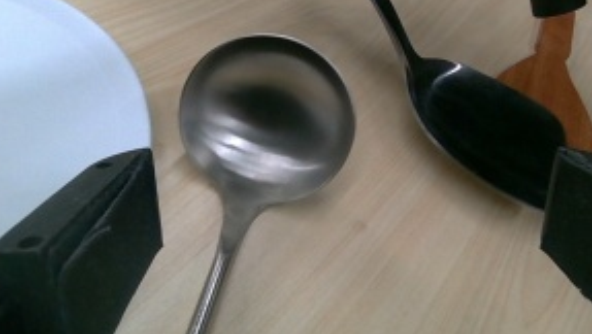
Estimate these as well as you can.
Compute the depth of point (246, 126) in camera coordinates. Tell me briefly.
18.0 centimeters from the camera.
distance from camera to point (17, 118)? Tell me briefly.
Maybe 17.5 centimeters.
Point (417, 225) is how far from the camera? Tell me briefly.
Close to 20.8 centimeters.
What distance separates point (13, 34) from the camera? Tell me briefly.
It's 19.7 centimeters away.
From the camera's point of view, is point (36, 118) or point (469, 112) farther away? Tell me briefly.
Farther: point (469, 112)
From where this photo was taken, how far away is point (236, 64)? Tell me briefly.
17.1 centimeters.
